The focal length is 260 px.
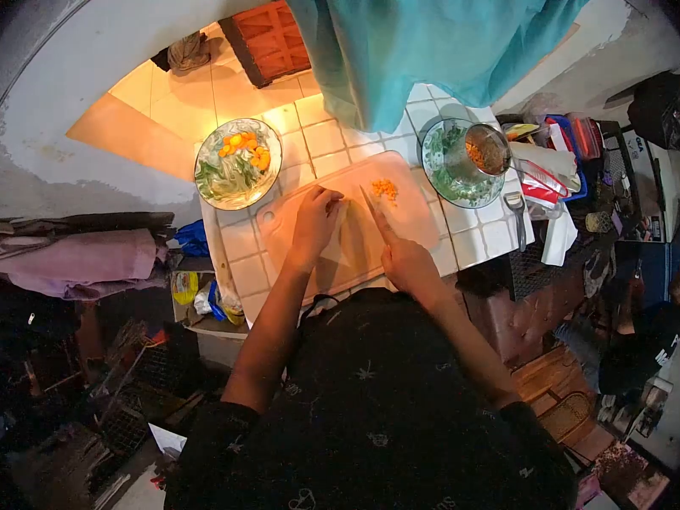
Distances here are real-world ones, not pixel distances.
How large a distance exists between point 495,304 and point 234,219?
110.3 centimetres

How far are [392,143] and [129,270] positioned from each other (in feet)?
2.302

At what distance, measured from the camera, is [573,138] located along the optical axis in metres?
0.594

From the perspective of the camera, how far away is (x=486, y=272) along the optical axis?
105.2 cm

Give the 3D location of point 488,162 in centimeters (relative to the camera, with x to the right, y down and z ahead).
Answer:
(35.5, -21.8, 52.0)

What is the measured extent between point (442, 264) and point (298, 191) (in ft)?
1.163

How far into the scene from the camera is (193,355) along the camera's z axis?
4.646 ft

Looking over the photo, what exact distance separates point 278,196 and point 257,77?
52.76 inches

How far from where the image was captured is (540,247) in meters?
0.700

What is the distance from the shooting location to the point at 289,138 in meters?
0.542

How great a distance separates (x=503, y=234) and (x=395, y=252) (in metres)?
0.313

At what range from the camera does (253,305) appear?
1.820ft

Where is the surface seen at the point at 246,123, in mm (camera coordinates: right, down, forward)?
(-213, -300, 514)

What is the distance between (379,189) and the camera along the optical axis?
21.04 inches

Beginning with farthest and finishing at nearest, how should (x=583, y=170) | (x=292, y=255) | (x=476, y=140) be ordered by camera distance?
(x=583, y=170) → (x=476, y=140) → (x=292, y=255)

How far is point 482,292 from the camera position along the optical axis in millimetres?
1096

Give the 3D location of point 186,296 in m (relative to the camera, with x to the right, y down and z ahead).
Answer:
(-0.588, 0.162, 0.865)

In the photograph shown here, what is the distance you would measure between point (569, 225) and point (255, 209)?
0.992m

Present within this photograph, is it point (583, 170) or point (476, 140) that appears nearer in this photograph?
point (476, 140)

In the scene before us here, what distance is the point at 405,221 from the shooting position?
534mm

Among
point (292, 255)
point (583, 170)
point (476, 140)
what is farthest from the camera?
point (583, 170)

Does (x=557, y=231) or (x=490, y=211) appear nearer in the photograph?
(x=490, y=211)

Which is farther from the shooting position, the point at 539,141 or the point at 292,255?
the point at 539,141
